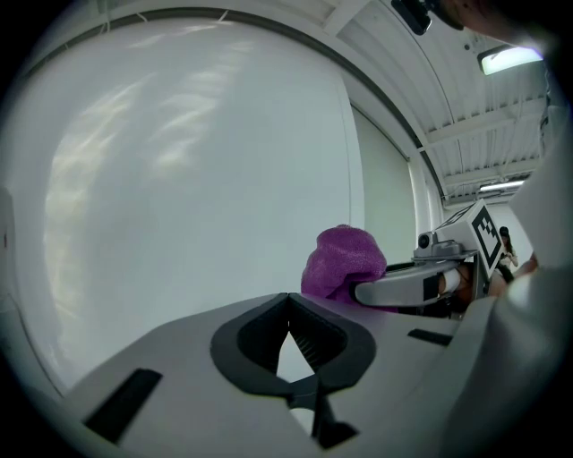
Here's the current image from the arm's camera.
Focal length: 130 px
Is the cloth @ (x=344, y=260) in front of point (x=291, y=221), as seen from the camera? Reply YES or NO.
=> YES
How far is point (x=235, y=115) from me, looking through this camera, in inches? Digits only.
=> 12.8
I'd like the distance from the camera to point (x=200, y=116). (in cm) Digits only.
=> 28.2
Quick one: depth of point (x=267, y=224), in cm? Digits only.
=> 35.2
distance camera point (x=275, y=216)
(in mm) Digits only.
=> 364
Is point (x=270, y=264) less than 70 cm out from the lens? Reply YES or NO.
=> YES
